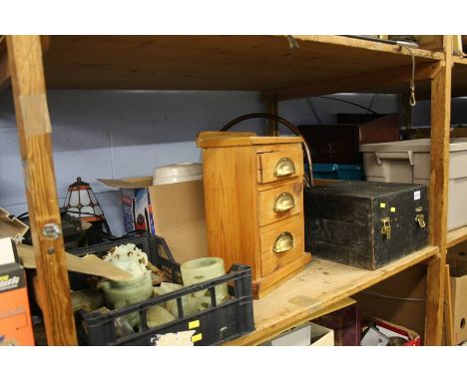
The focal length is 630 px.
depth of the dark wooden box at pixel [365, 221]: 1.99 m
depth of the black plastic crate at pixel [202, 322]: 1.57 m
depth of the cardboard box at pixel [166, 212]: 2.00 m
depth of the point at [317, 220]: 2.13 m
